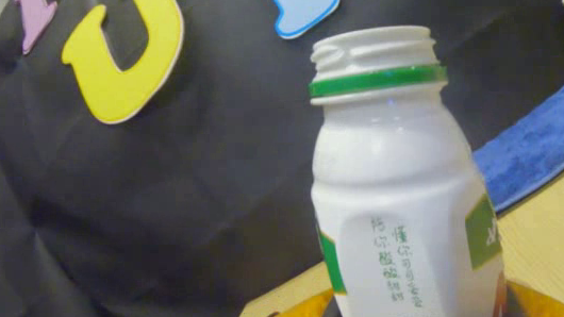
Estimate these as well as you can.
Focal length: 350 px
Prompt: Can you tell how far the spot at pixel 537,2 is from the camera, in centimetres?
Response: The camera is 39.6 cm from the spot at pixel 537,2.

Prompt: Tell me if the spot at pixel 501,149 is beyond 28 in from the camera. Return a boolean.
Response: false

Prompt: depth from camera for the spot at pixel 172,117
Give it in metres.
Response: It's roughly 0.653 m from the lens.

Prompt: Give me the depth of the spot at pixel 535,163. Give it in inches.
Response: I'd say 12.0 in.

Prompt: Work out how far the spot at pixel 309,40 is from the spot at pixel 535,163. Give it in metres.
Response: Best guess: 0.410 m.

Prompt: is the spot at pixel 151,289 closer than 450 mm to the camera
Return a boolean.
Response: false

